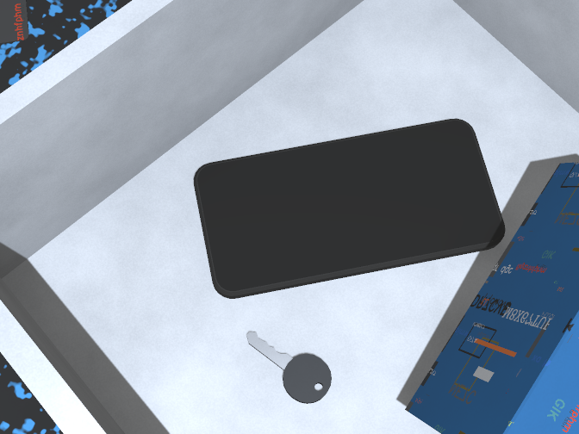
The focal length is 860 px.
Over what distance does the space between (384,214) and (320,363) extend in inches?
3.13

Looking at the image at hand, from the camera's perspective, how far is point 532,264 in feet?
1.164

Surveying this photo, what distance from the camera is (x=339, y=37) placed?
18.23 inches

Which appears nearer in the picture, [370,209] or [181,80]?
[181,80]

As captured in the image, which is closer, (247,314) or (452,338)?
(452,338)

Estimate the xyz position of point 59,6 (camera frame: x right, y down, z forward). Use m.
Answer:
(-0.126, -0.116, 0.466)

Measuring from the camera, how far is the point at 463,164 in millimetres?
431

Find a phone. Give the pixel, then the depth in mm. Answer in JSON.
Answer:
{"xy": [345, 207], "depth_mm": 420}

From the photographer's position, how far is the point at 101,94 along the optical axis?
1.131ft

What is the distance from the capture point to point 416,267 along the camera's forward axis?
42.0 centimetres

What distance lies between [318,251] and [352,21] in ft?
0.445

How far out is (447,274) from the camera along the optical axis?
41.9cm

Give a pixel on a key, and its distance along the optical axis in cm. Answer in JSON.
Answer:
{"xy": [297, 371], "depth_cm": 39.7}

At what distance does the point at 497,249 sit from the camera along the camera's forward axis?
0.425 m

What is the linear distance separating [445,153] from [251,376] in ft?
0.484

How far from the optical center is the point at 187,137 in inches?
17.28

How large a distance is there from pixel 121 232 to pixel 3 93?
0.398 ft

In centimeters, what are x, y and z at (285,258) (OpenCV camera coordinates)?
(-0.2, 2.0, 41.0)
